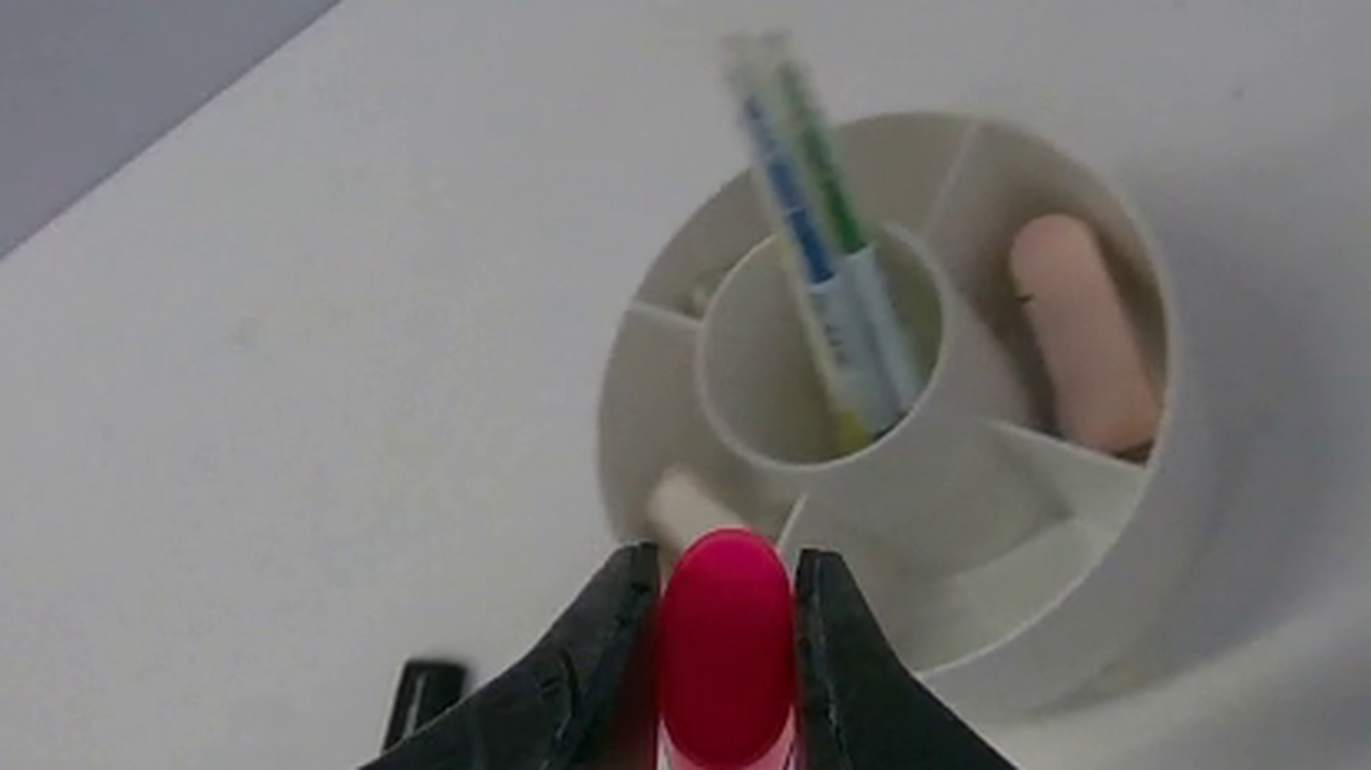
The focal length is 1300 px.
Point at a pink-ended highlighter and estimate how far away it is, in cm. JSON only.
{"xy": [738, 593], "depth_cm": 12.9}
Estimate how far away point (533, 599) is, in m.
0.44
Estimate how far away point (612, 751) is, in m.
0.09
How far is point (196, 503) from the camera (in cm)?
52.5
